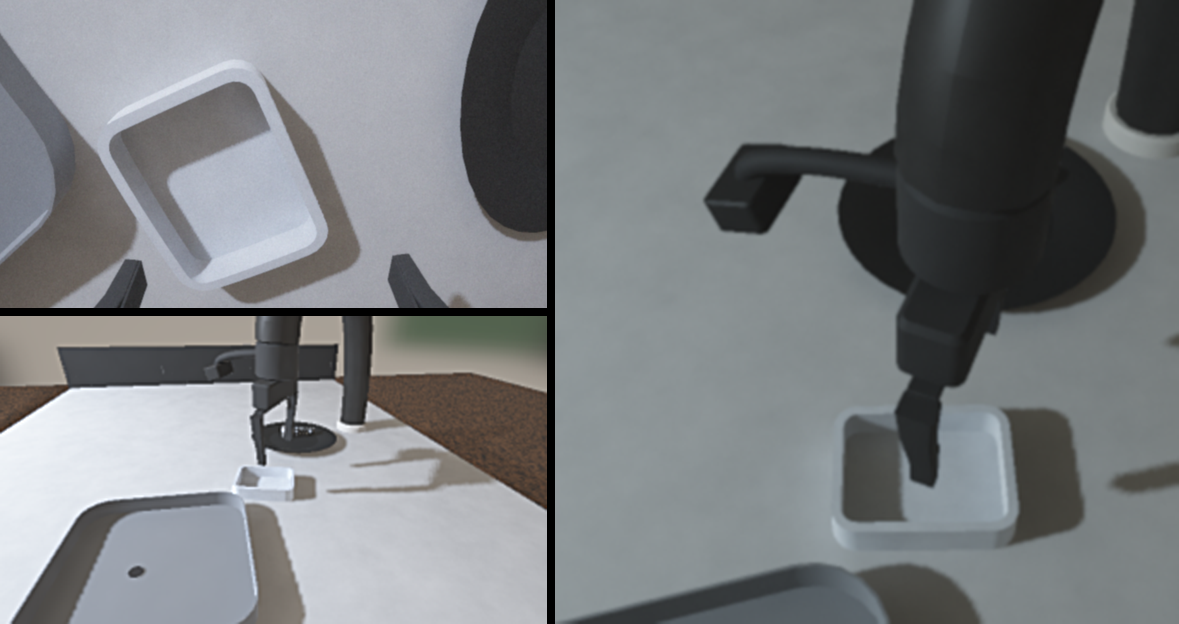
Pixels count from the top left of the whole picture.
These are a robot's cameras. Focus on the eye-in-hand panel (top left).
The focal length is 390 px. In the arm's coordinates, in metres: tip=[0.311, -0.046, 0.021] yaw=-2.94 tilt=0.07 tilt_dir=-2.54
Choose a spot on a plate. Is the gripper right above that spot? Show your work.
Plate: pixel (544, 84)
Going straight down, the gripper lands at: (257, 195)
Offset right in the picture ≈ 0.199 m
Offset up in the picture ≈ 0.065 m
Picture right, in the arm's axes = (cos(yaw), sin(yaw)) = (cos(-2.94), sin(-2.94)) = (-0.980, -0.200)
Picture up, in the arm's axes = (-sin(yaw), cos(yaw)) = (0.200, -0.980)
Move = offset right × picture right + offset up × picture up = 0.199 × (-0.980, -0.200) + 0.065 × (0.200, -0.980) = (-0.182, -0.104) m
New position = tip + move = (0.311, -0.046) + (-0.182, -0.104) = (0.129, -0.150) m
Length of the move = √((-0.182)² + (-0.104)²) = 0.210 m
Lined up (within 0.02 m)? 0.210 ≥ 0.02, so no
